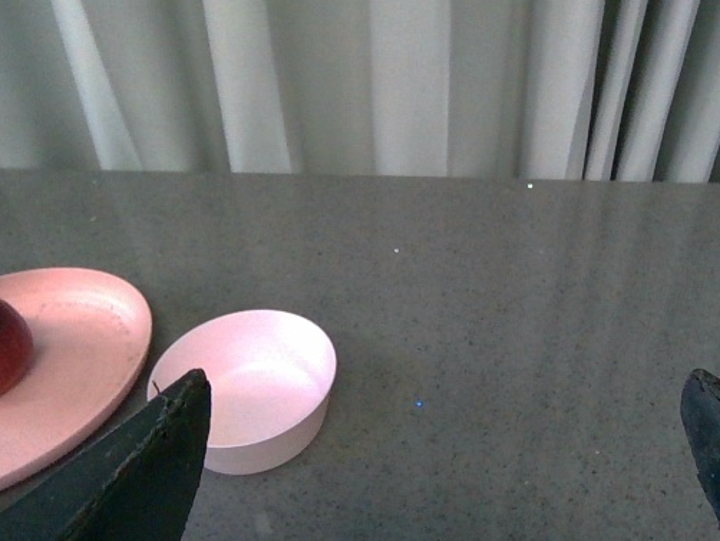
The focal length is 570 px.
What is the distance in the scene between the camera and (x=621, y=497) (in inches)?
13.28

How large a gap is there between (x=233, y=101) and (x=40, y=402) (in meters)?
0.404

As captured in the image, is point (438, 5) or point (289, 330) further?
point (438, 5)

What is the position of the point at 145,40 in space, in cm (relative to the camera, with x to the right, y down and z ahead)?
(-24.3, -26.1, 65.7)

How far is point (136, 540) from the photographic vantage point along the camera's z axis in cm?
8.0

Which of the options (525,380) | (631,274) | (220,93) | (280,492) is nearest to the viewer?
(280,492)

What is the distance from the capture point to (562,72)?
0.596 metres

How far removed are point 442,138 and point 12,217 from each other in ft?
1.637

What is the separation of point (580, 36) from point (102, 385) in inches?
21.36

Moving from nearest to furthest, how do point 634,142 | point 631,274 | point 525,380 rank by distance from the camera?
point 525,380
point 631,274
point 634,142

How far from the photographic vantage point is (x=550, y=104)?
2.050 feet

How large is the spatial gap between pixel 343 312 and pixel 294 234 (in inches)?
5.65

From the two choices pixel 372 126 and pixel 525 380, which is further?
pixel 372 126

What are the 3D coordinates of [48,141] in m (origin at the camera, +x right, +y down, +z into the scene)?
(-0.419, -0.174, 0.790)

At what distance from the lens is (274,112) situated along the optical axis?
27.08 inches

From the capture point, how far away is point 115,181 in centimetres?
73.8

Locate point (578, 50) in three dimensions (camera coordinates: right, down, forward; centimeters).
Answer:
(22.8, -22.9, 57.4)

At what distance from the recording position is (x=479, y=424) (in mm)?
389

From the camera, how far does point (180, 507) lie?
3.61 inches

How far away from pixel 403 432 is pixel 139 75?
52.9 centimetres

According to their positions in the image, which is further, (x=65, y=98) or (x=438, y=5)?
(x=65, y=98)

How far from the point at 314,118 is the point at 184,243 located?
0.230 meters

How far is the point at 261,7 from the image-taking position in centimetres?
61.4
